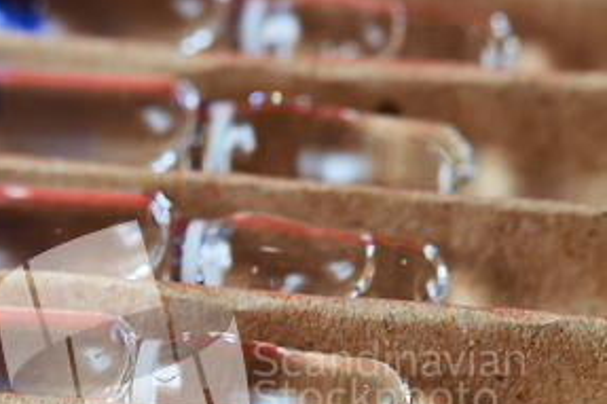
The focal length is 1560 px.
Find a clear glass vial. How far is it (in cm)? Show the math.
Pixel: (333, 144)
Edge pixels: (199, 130), (474, 161)
Size in pixels = sqrt((474 - 199)^2 + (161 - 130)^2) = 277 px
Physical size: about 2.6 cm
Distance from the camera = focal length * physical size / size in pixels = 1560 * 2.6 / 277 = 14.6 cm
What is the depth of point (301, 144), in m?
0.147
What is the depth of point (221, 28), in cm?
15.8
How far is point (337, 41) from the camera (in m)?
0.158
